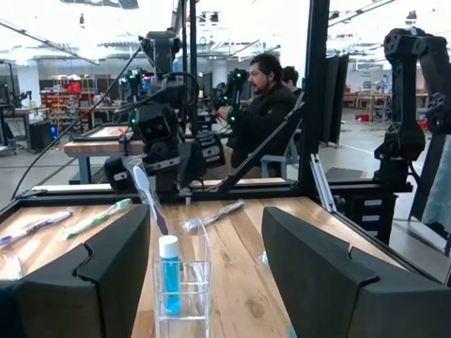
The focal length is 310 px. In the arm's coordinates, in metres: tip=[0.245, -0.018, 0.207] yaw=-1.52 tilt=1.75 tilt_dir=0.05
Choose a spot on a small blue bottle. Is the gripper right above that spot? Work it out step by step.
Small blue bottle: at (167, 240)
Where the gripper would land: below the picture
Offset right in the picture ≈ -0.028 m
Offset up in the picture ≈ 0.243 m
Picture right, in the arm's axes = (cos(yaw), sin(yaw)) = (cos(-1.52), sin(-1.52)) = (0.051, -0.999)
Picture up, in the arm's axes = (-sin(yaw), cos(yaw)) = (0.999, 0.051)
Move = offset right × picture right + offset up × picture up = -0.028 × (0.051, -0.999) + 0.243 × (0.999, 0.051) = (0.241, 0.040) m
New position = tip + move = (0.245, -0.018) + (0.241, 0.040) = (0.486, 0.022) m
Distance to move = √(0.241² + 0.040²) = 0.244 m
Lined up (within 0.02 m)? 0.244 ≥ 0.02, so no
